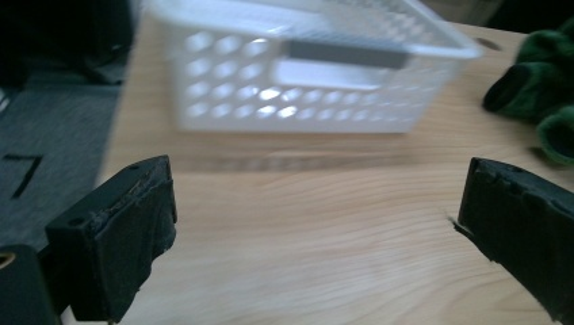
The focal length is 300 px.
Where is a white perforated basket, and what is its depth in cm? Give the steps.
Location: (257, 83)
Edge pixels: (171, 66), (460, 66)
Apparent span = 460 - 171 = 289 px
True span ≈ 19.3 cm
Depth = focal length * true span / apparent span = 300 * 19.3 / 289 = 20.0 cm
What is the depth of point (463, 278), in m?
0.17
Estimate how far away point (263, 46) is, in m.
0.17
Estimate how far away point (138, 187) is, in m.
0.07
